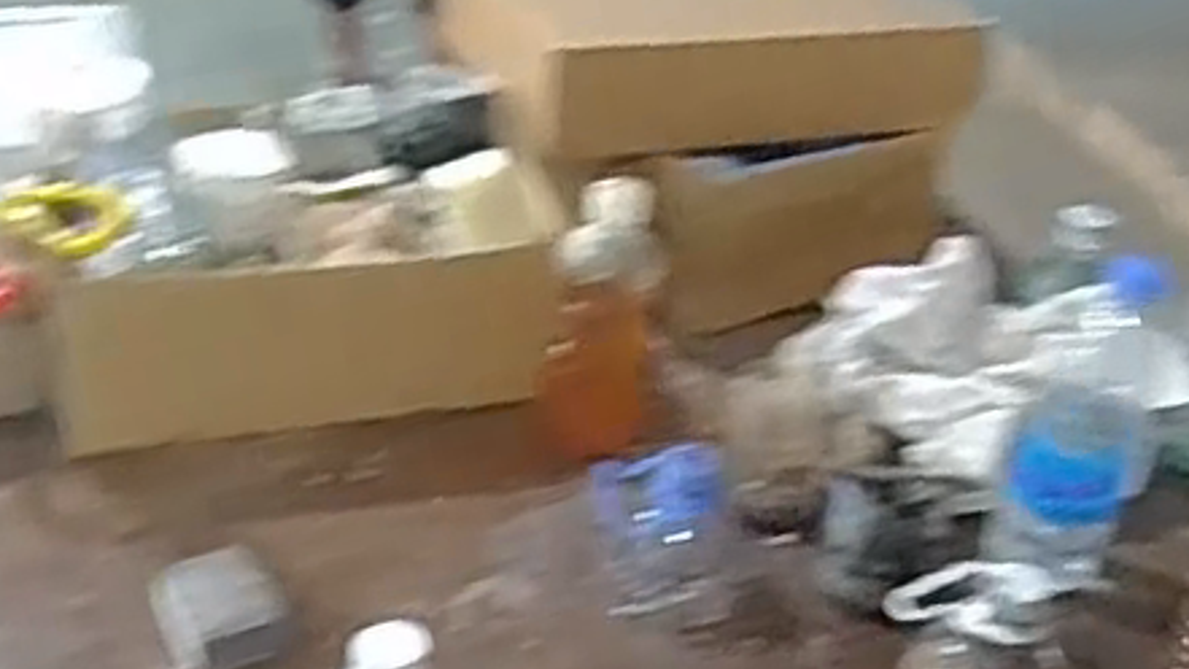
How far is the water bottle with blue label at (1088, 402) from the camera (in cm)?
98.3
